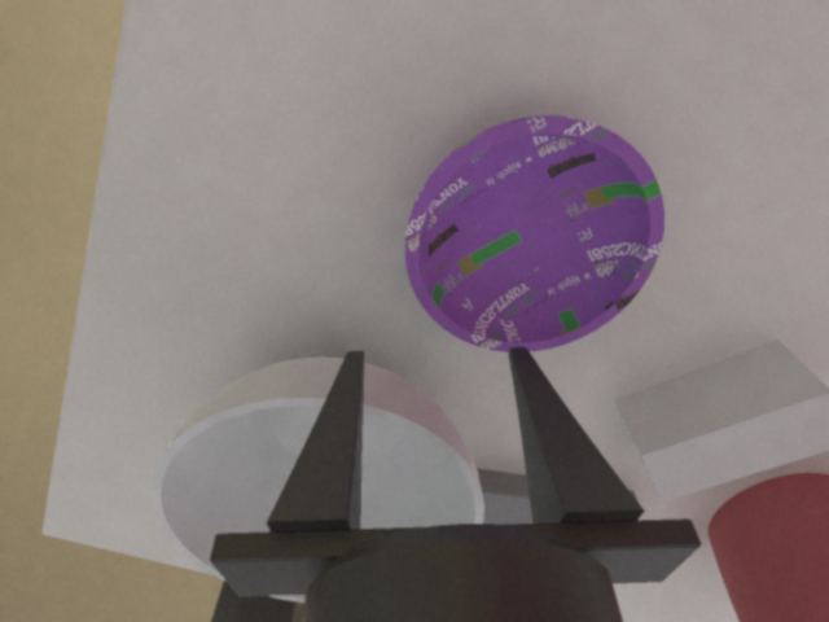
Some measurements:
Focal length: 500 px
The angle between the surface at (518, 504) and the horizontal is 1 deg.
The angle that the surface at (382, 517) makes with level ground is 56 deg.
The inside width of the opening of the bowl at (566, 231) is 7.8 cm.
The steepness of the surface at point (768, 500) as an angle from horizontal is 80 deg.
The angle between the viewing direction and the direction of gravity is 33 deg.
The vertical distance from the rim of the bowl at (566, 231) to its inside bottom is 1.7 cm.
